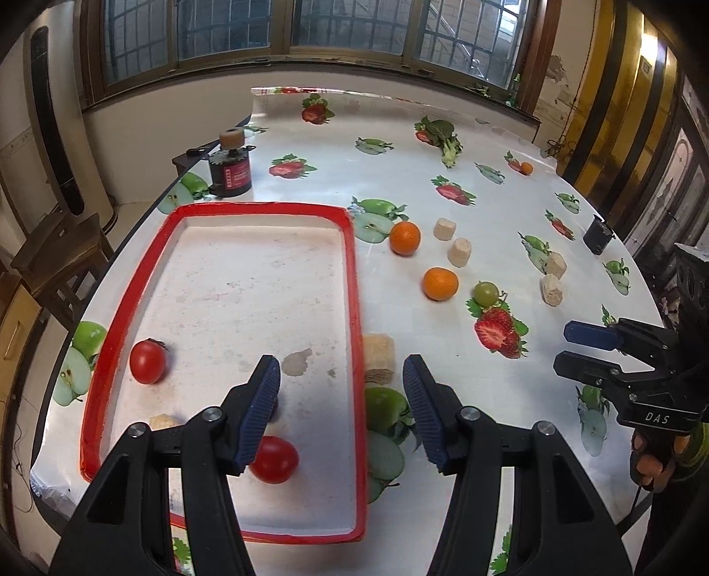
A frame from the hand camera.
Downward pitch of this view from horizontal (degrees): 51
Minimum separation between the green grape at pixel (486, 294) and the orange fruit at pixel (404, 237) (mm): 74
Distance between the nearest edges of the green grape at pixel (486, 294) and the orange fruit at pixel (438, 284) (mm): 27
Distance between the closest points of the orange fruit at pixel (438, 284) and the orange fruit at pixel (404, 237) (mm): 38
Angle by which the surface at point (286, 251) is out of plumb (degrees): 88
